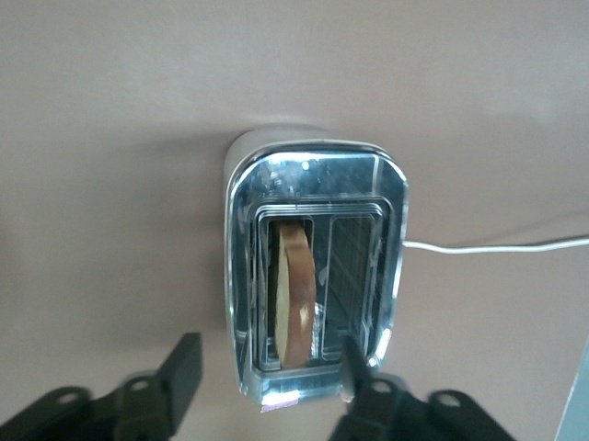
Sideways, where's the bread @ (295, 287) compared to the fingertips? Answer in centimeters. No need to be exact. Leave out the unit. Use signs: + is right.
+1
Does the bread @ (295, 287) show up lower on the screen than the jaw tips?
no
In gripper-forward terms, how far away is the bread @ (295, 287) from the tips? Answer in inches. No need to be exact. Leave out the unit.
4
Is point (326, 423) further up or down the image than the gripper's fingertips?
down
